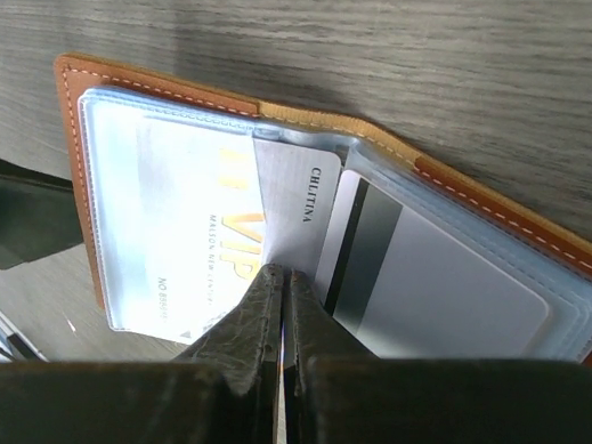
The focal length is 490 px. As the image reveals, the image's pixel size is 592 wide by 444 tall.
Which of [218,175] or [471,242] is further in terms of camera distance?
[218,175]

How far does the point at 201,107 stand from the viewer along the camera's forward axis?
0.407 feet

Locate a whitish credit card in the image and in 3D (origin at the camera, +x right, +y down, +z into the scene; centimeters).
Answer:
(298, 201), at (0.1, -0.5, 13.0)

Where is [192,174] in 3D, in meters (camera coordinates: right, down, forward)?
(-0.028, -0.013, 0.132)

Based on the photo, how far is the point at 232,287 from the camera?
15.5 centimetres

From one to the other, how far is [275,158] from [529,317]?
68mm

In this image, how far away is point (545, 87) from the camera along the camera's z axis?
0.302ft

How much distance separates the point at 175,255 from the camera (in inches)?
5.97

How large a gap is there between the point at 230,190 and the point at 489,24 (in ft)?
0.241

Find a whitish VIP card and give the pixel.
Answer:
(171,219)

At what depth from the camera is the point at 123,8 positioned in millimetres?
172

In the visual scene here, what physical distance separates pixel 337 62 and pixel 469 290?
62 millimetres

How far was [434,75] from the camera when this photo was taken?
106mm

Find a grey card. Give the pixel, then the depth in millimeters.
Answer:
(447, 285), 110 millimeters

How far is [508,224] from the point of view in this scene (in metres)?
0.103

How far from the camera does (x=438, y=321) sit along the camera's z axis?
0.378 ft

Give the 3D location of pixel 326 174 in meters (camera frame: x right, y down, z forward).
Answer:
(0.008, -0.012, 0.123)

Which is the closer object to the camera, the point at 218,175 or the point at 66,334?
the point at 218,175

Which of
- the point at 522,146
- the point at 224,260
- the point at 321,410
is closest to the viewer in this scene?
the point at 321,410

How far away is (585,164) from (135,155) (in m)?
0.106
